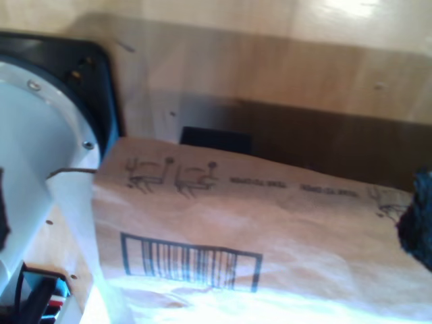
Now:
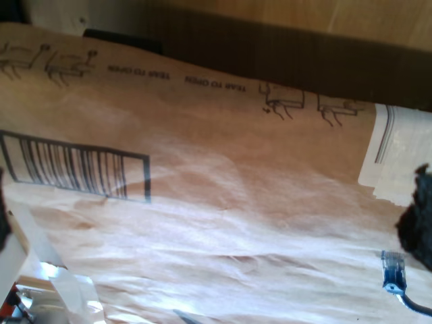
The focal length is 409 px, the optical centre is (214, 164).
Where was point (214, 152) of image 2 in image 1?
[328, 252]
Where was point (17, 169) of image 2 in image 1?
[132, 265]
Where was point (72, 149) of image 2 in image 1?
[190, 249]
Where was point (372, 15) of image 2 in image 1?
out of view
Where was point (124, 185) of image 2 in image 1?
[233, 278]
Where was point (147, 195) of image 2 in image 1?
[254, 286]
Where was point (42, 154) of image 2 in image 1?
[161, 253]
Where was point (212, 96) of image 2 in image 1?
[326, 202]
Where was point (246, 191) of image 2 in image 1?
[354, 284]
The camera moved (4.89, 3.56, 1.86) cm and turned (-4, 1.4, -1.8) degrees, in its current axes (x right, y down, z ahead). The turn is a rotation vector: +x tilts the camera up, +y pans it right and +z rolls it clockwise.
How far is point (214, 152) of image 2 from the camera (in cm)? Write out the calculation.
Match in image 1: (328, 252)
Lens distortion: small
Without the rotation = (328, 252) rotated by (4, -1.4, 1.8) degrees = (314, 225)
Shift in x = 314 - 214 = 100 px
Pixels from centre = 314 - 214 = 100 px
Depth = (focal length × move right - pixels from centre × move ahead) / shift = (409 × 4.89 - 100 × 1.86) / 100 = (2000.01 - 186) / 100 = 1814.01 / 100 = 18.1 cm
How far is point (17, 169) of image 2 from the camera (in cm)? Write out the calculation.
Match in image 1: (132, 265)
Lens distortion: small
Without the rotation = (132, 265) rotated by (4, -1.4, 1.8) degrees = (120, 233)
Shift in x = 120 - 17 = 103 px
Pixels from centre = 120 - 214 = -94 px
Depth = (focal length × move right - pixels from centre × move ahead) / shift = (409 × 4.89 - (-94) × 1.86) / 103 = (2000.01 - (-174.84)) / 103 = 2174.85 / 103 = 21.1 cm
